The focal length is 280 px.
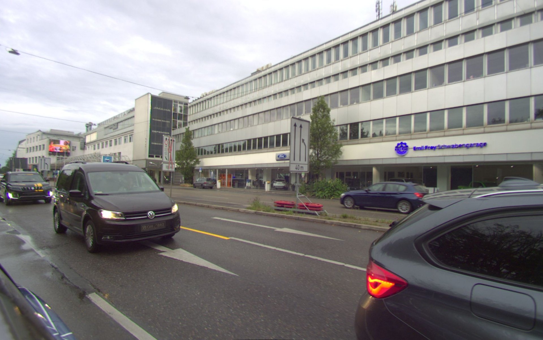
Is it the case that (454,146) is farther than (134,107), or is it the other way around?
(134,107)

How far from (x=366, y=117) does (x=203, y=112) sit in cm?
4176

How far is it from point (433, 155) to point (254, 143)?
26.4 meters

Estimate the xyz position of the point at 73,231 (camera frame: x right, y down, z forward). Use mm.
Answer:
(-5121, 1594, 7473)

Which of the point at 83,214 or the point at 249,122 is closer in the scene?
the point at 83,214

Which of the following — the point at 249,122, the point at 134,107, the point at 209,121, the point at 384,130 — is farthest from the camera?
the point at 134,107

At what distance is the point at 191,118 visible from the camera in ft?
215

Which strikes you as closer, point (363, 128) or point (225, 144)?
point (363, 128)

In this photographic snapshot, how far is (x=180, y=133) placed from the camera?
198ft

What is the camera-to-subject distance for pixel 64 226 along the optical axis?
684 centimetres

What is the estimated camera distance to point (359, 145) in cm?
2735

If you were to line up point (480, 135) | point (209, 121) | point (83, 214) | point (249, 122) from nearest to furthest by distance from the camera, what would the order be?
point (83, 214)
point (480, 135)
point (249, 122)
point (209, 121)

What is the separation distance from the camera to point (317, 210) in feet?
33.0

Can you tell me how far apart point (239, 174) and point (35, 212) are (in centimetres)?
5808

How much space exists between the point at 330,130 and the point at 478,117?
13.6 metres

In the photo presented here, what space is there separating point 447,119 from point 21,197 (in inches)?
1085

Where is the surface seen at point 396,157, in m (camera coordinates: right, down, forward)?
(11.24, -0.95, 24.54)

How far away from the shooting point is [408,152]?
932 inches

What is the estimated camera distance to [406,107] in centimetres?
2402

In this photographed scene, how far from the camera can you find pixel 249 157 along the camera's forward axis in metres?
40.9

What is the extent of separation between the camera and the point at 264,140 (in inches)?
1628

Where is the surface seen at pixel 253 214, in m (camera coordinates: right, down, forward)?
(-0.53, 1.66, 10.59)

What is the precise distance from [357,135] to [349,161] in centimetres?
728
